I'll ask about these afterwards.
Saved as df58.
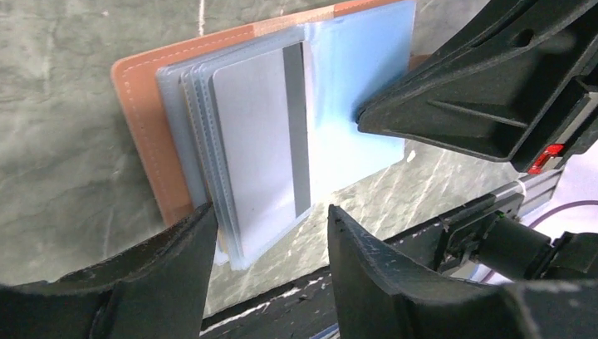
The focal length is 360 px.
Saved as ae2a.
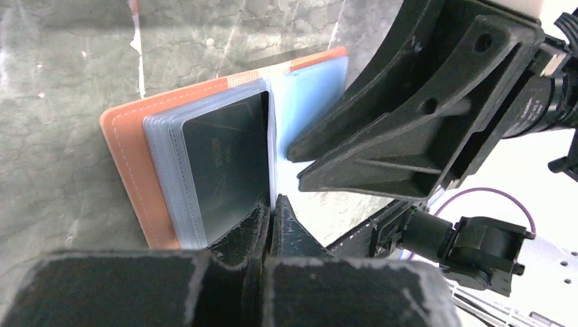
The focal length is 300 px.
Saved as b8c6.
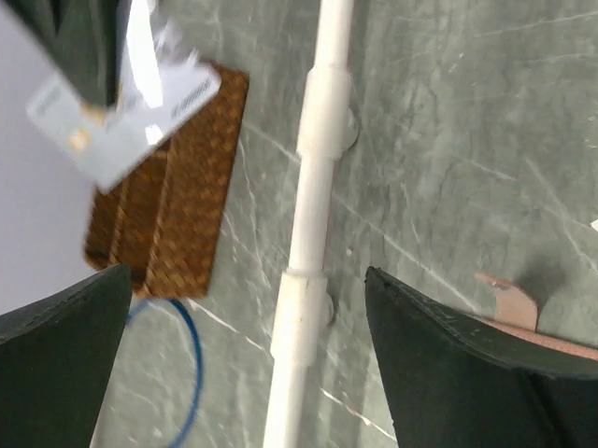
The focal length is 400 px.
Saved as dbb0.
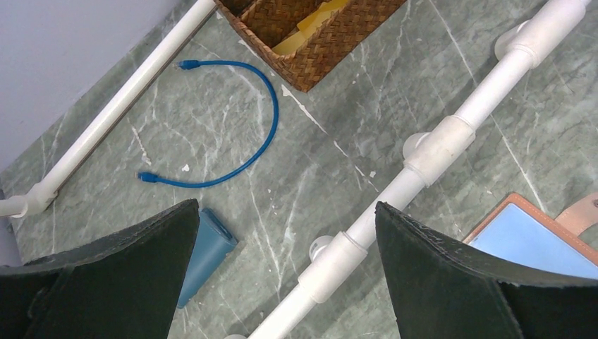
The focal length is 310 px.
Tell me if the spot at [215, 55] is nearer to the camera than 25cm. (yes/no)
no
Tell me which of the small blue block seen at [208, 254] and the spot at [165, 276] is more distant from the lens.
the small blue block seen at [208, 254]
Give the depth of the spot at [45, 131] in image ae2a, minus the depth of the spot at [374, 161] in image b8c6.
-22.3cm
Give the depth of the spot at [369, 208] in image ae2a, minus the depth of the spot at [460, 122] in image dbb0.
7.1cm
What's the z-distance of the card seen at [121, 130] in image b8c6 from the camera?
19.0cm
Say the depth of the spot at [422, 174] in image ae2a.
17.8cm
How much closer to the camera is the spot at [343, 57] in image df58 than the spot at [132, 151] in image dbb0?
29.8cm
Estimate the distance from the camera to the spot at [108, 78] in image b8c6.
17.3cm
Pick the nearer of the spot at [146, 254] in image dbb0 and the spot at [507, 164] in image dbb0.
the spot at [146, 254] in image dbb0
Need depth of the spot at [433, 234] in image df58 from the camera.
35.4cm
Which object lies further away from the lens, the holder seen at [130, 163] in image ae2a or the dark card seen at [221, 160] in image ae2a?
the dark card
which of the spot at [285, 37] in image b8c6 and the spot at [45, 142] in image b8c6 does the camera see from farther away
the spot at [45, 142] in image b8c6
